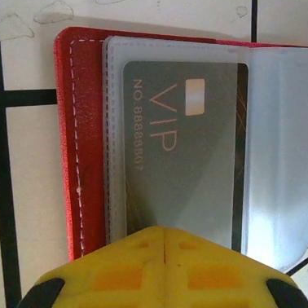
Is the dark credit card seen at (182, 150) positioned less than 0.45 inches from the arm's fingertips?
no

